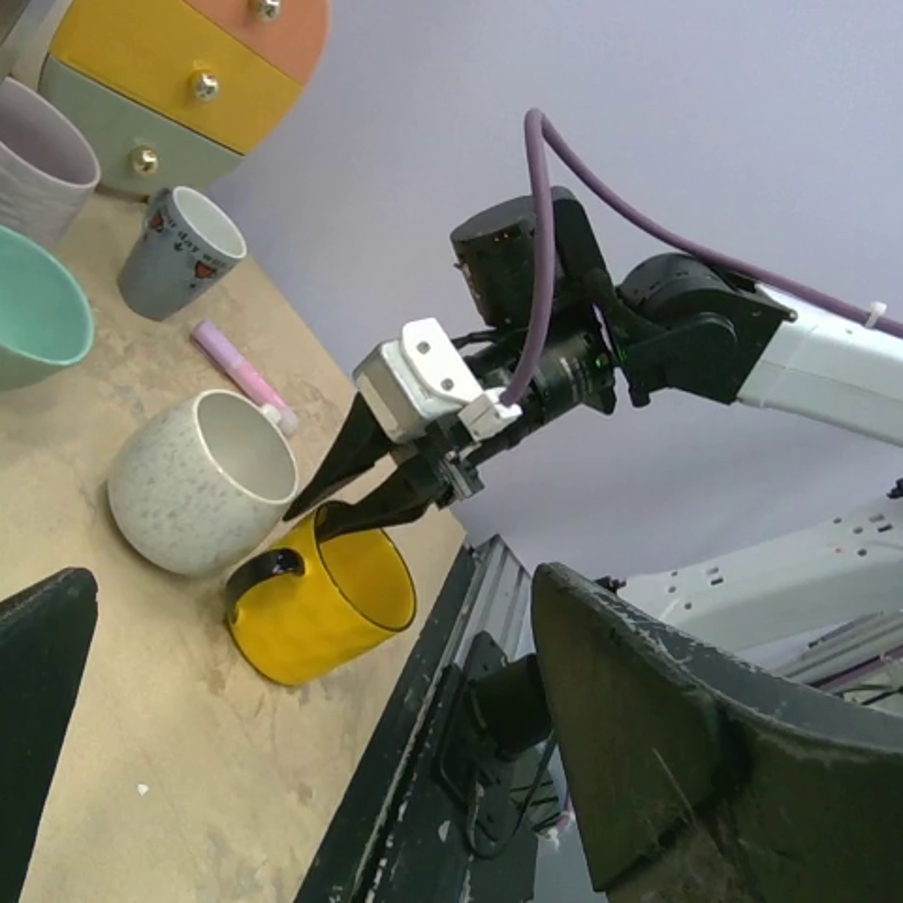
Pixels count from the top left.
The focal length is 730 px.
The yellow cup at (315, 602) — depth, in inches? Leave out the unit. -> 15.6
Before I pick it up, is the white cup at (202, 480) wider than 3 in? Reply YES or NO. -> YES
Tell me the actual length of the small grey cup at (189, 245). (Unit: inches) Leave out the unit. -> 3.9
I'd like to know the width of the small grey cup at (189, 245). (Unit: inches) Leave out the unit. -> 2.5
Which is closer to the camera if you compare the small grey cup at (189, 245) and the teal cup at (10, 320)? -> teal cup
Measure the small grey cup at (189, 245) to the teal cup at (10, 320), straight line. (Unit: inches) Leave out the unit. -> 5.8
